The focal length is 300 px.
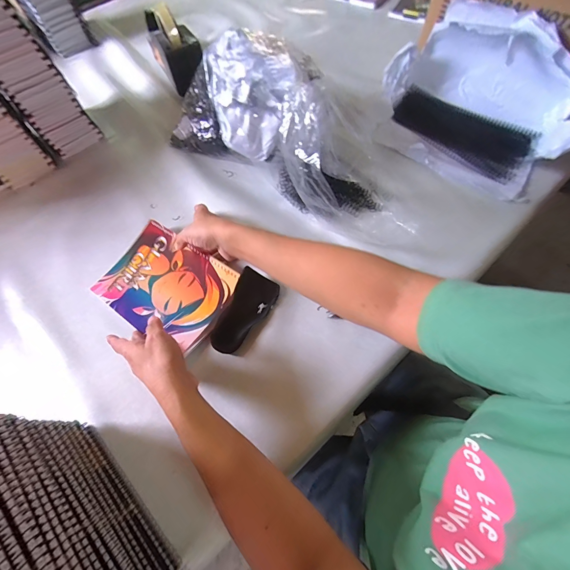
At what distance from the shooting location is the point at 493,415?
0.878ft

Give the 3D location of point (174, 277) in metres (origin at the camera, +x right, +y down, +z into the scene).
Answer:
(-0.165, -0.011, 0.452)

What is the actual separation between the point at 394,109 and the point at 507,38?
17.3 centimetres

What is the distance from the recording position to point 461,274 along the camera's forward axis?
43.4 centimetres

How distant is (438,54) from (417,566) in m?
0.705

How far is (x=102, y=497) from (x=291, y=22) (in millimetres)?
1082

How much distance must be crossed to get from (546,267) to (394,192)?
1.099 meters

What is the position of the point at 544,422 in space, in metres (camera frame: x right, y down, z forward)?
(0.184, 0.097, 0.214)

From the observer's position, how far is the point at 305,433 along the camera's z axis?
35.9 centimetres

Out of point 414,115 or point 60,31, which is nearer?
point 414,115

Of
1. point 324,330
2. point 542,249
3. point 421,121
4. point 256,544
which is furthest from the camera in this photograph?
point 542,249

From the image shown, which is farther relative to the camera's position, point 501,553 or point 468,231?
point 468,231

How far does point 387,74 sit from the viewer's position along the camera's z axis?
1.747 ft

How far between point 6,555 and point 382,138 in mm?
658

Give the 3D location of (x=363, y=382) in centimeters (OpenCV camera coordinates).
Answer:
(9.9, 12.3, 38.1)

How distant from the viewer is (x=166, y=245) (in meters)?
0.474

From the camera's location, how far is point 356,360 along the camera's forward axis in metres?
0.392

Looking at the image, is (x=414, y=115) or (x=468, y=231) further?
(x=414, y=115)

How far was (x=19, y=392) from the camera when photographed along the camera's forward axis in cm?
39.1

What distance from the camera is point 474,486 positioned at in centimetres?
24.6

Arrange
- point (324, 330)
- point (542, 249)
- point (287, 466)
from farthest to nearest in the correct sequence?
1. point (542, 249)
2. point (324, 330)
3. point (287, 466)

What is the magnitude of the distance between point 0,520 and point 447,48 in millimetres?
780

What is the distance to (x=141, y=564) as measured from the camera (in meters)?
0.273
